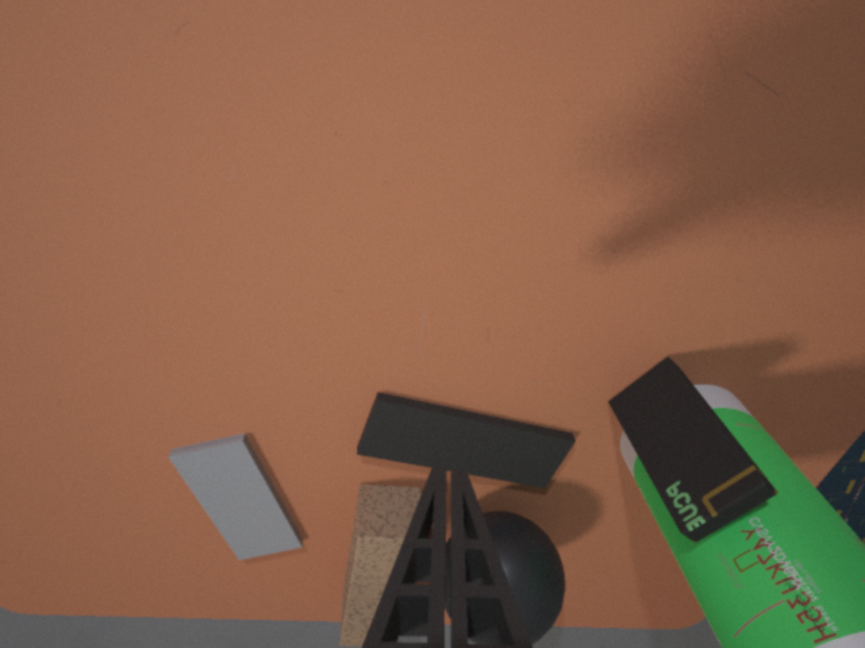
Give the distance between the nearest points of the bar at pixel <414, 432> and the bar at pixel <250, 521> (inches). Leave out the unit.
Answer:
1.6
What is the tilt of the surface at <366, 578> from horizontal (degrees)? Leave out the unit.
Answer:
0
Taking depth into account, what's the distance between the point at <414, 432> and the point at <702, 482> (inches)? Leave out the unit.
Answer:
4.2
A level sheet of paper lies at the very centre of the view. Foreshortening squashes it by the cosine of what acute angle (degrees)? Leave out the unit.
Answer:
33
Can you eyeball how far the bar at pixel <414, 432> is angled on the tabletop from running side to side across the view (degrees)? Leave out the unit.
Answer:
19
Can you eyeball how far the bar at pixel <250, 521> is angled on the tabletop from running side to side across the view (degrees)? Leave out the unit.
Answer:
79
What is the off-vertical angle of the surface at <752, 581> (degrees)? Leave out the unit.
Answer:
0
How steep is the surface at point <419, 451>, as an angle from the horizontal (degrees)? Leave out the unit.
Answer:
0
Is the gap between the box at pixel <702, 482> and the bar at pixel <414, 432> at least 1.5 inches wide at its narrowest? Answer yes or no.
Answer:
no
